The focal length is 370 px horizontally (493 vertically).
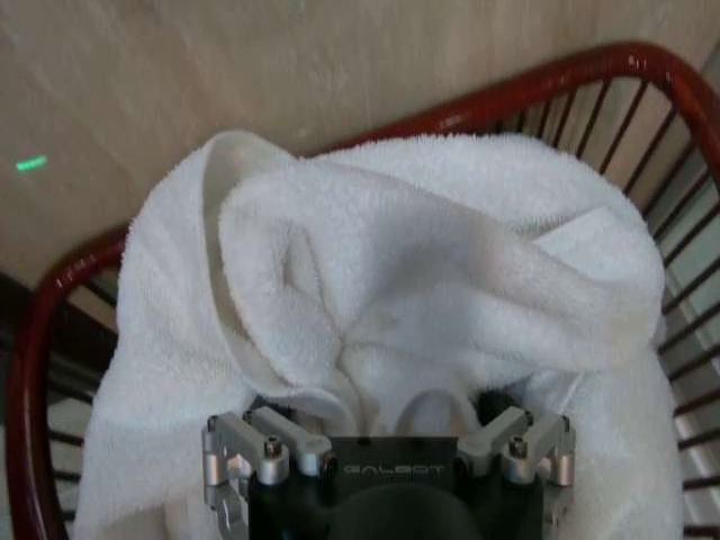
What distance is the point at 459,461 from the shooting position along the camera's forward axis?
0.124 metres
